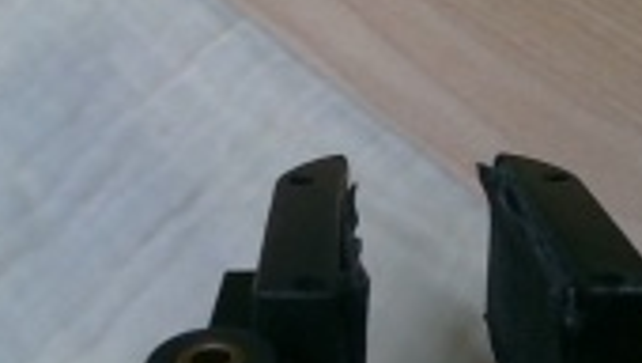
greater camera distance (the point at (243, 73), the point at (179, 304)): The point at (243, 73)
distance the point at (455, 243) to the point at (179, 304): 50 millimetres
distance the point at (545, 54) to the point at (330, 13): 45 millimetres
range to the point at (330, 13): 173 millimetres
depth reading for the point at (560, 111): 156 millimetres
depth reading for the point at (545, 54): 162 millimetres
